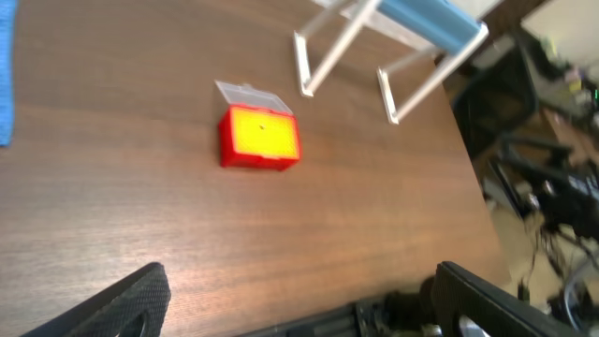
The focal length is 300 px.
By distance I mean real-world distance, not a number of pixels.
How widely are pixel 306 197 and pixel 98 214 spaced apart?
0.33 meters

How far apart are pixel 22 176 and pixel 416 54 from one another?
803mm

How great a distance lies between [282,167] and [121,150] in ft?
0.81

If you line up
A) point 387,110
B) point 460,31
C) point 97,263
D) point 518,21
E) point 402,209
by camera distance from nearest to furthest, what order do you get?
point 97,263, point 460,31, point 402,209, point 387,110, point 518,21

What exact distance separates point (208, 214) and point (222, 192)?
4.3cm

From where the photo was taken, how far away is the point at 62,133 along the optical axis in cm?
38.3

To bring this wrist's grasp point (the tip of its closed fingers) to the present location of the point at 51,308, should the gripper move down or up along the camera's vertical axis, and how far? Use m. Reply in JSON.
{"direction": "down", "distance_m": 0.113}

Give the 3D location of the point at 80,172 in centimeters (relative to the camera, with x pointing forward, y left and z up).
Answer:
(37.9, 26.8, -0.4)

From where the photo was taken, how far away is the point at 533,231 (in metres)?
0.34

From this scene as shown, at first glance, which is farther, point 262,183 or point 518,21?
point 518,21

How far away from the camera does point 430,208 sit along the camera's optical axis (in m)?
0.78

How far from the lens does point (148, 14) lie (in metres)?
0.52

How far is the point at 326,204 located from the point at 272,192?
11.9 cm

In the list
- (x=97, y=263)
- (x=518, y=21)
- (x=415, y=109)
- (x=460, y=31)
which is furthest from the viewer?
(x=518, y=21)

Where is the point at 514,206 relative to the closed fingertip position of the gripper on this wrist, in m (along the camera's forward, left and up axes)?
(0.253, -0.257, -0.007)

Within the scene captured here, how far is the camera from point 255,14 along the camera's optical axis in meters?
0.67

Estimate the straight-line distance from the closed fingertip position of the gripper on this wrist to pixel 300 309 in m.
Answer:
0.43

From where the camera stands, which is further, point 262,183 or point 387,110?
point 387,110

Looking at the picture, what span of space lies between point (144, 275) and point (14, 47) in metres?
0.47

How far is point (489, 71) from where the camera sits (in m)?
1.40

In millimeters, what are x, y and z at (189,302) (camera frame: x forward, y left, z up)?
(397, 136, -175)

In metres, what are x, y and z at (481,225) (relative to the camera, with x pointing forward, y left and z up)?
(0.904, -0.567, -0.166)

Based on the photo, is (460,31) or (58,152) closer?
(58,152)

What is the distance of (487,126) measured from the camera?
4.510 feet

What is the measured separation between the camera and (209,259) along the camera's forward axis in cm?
43.0

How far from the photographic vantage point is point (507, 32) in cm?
105.5

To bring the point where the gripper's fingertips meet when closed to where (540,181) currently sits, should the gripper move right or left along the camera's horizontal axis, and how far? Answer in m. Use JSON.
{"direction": "right", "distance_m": 0.279}
